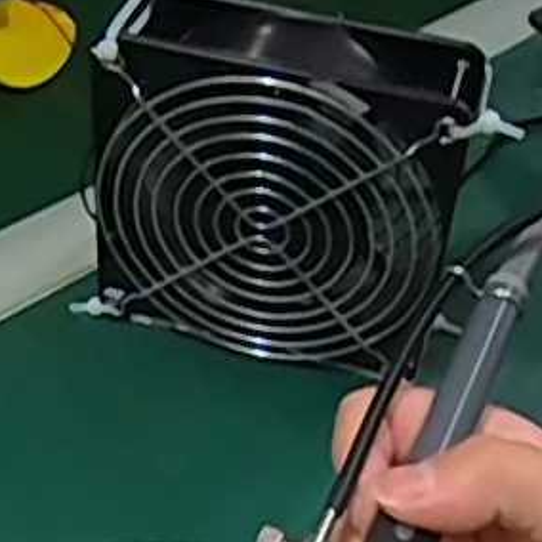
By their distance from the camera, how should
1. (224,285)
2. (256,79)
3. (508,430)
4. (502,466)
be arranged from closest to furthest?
(502,466) < (508,430) < (256,79) < (224,285)

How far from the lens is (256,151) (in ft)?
1.18

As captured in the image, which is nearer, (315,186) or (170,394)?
(315,186)

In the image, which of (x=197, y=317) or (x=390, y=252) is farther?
(x=197, y=317)

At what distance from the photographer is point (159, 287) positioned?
40.6cm

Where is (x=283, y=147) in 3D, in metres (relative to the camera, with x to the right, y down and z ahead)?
(0.004, -0.038, 0.355)

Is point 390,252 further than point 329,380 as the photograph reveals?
No

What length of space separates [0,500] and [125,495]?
3.9 centimetres

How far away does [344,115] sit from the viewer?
343 millimetres

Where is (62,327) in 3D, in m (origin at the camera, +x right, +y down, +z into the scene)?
(-0.077, 0.021, 0.422)

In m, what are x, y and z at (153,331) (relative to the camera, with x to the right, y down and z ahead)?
(-0.043, 0.022, 0.423)

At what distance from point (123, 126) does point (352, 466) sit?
0.14 meters

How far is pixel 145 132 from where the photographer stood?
0.36 m

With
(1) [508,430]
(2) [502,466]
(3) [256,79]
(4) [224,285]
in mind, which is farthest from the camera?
(4) [224,285]

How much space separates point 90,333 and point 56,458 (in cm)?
5.7

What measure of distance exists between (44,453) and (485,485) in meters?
0.17

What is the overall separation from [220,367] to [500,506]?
16.6 cm

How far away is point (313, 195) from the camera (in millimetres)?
362

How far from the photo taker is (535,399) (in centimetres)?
41.4

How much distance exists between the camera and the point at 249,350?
1.358ft

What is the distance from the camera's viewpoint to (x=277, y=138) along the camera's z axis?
354 mm

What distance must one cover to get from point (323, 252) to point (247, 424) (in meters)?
0.07

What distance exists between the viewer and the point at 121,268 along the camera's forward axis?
40.3cm
